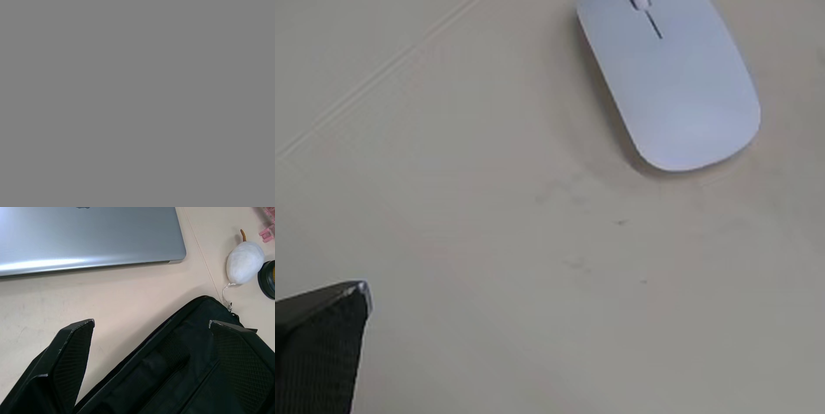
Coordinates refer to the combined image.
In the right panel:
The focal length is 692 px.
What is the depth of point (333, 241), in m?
0.30
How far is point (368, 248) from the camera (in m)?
0.29
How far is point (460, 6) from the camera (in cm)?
34.7
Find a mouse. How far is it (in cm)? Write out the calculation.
Location: (670, 67)
Edges: (611, 96), (735, 40)
Apparent size = sqrt((735 - 611)^2 + (96 - 40)^2) = 136 px
Actual size ≈ 5.6 cm
Depth = focal length * actual size / apparent size = 692 * 5.6 / 136 = 28.5 cm
